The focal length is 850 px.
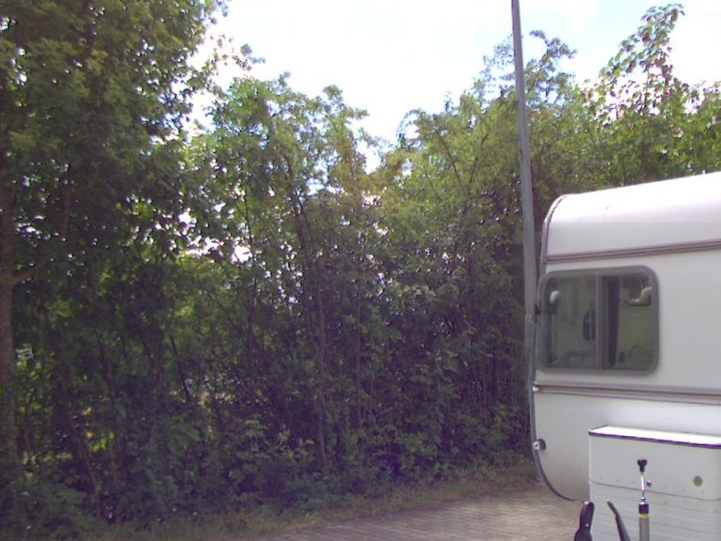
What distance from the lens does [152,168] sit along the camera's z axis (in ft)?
21.6

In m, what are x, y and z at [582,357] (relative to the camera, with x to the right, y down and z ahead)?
(1.40, 0.53, 5.34)

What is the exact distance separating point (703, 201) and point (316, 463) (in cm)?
438

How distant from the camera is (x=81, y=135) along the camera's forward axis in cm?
600

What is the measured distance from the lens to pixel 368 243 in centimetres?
838

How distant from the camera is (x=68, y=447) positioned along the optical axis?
6834 millimetres

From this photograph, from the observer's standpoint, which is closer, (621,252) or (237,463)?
(621,252)

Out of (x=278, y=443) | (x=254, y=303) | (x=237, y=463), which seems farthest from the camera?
(x=237, y=463)

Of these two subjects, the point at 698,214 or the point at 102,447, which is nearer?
the point at 698,214

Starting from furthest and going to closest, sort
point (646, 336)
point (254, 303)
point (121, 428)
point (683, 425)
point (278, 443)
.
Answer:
1. point (254, 303)
2. point (278, 443)
3. point (121, 428)
4. point (646, 336)
5. point (683, 425)

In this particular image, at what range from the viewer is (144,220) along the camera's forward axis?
757 cm

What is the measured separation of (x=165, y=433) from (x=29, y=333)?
1339mm

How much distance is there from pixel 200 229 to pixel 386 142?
246cm

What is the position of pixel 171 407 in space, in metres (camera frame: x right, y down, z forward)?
(-1.64, 1.15, 7.34)

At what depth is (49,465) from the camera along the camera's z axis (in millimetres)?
6309

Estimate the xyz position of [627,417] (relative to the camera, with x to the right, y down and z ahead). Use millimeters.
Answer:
(1575, 830, 4977)

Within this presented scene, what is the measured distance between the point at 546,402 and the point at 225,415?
3.89m

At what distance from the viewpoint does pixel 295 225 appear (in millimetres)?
7936

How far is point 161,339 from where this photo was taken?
318 inches

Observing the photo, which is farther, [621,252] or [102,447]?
[102,447]

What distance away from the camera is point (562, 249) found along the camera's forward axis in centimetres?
550

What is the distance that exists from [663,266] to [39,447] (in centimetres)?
507

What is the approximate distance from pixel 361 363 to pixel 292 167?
6.49ft
